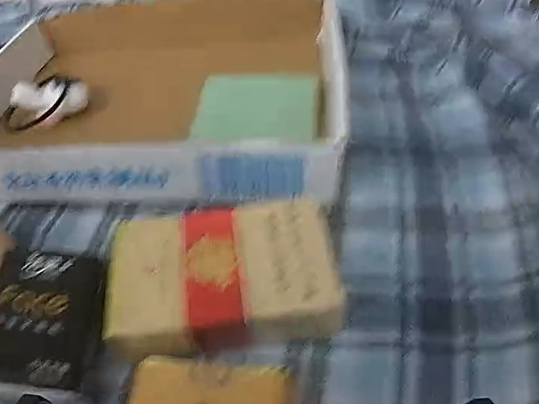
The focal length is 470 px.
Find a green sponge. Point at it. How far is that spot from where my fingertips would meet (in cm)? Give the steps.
Where the fingertips would meet: at (256, 394), depth ≈ 12.9 cm
Green sponge: at (238, 108), depth ≈ 26.2 cm
Ahead = object depth − fingertip depth = 26.2 − 12.9 = 13.3 cm
Right of the fingertips ≈ -0.9 cm
Down from the fingertips ≈ -12.7 cm
Total distance = √(ahead² + right² + down²) = √(13.3² + (-0.9)² + (-12.7)²) = 18.4 cm
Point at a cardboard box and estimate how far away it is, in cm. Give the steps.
Location: (205, 280)
Opposite edges: (106, 293), (335, 264)
Size in the image = √((335 − 106)² + (293 − 264)²) = 231 px
Actual size ≈ 8.8 cm
Depth = focal length × actual size ÷ size in the image = 470 × 8.8 ÷ 231 = 17.9 cm
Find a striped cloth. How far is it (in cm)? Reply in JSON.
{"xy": [511, 266], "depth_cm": 19.2}
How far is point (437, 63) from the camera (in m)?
0.29
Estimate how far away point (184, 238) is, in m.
0.19
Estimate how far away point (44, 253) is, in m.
0.19
